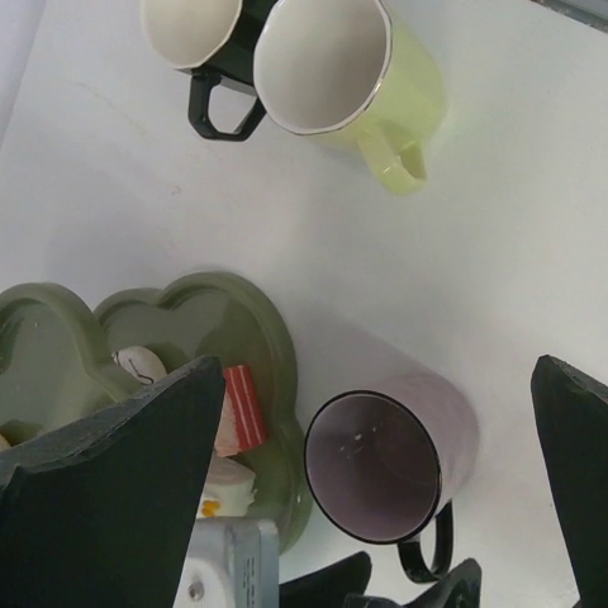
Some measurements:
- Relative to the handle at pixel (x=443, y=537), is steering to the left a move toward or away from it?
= away from
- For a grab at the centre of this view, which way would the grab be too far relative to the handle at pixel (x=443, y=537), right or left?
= left
